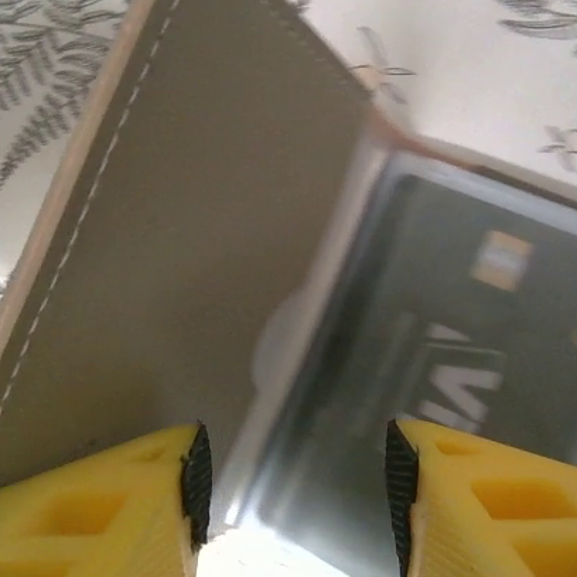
Prompt: Is the gripper more to the left than the grey-brown card holder at (161,252) is? Reply YES or NO.
Response: NO.

Prompt: Horizontally speaking, is the dark credit card at (501,337) right of the tool tip? Reply YES or NO.
Response: YES.

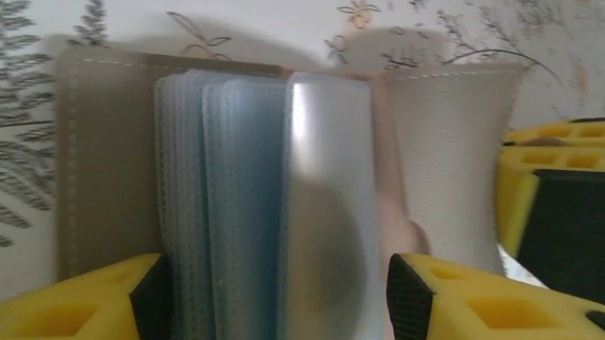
Prompt: Is the gripper more to the left than the card holder at (108,165) is? Reply YES or NO.
Response: NO.

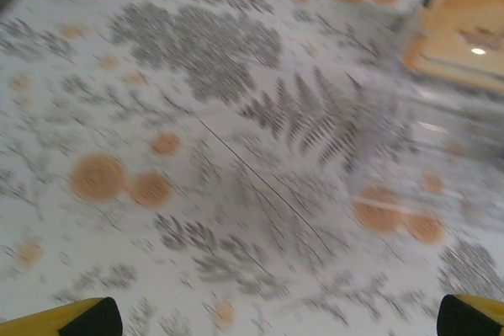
Prompt: Is the gripper more to the left than the orange card at (471,40) is? Reply YES or NO.
Response: YES.

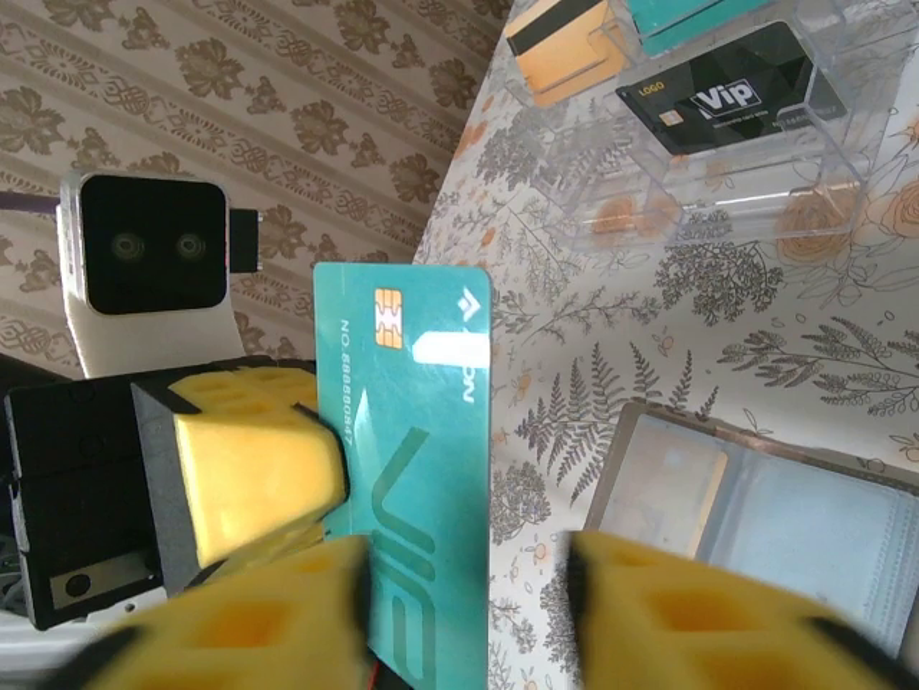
Prompt: Is the gripper more to the left than the orange card at (565,43) is? Reply YES or NO.
Response: YES.

